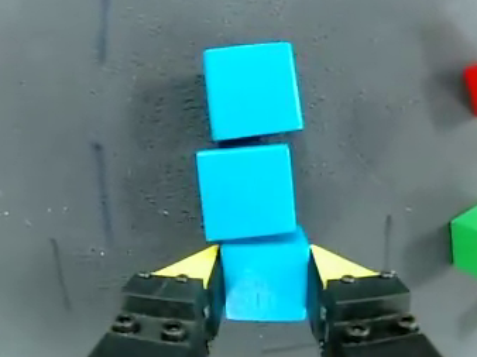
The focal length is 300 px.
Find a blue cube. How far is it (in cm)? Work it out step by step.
Location: (253, 85)
Endpoints: (247, 45), (258, 134)
Size in pixels = √((258 - 247)² + (134 - 45)²) = 90 px
True size ≈ 2.9 cm
Distance = focal length · true size / size in pixels = 300 · 2.9 / 90 = 9.7 cm
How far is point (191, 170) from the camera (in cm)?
12.0
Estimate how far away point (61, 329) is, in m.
0.106
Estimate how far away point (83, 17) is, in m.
0.115
